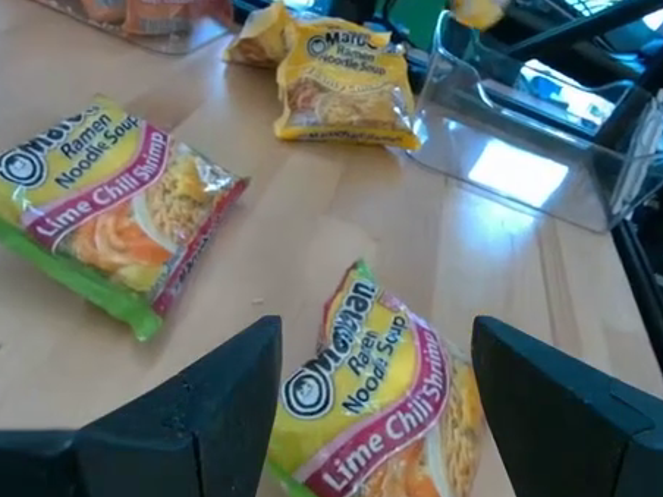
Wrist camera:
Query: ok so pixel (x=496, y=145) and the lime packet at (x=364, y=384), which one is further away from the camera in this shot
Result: Pixel (x=496, y=145)
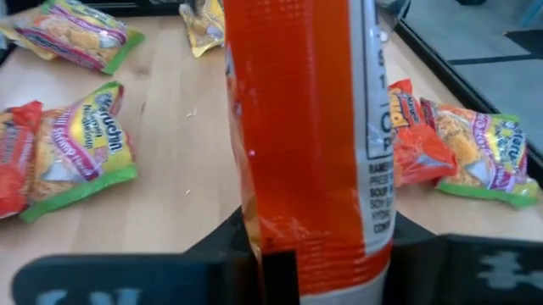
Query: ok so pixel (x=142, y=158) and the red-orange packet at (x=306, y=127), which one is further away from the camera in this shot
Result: Pixel (x=142, y=158)
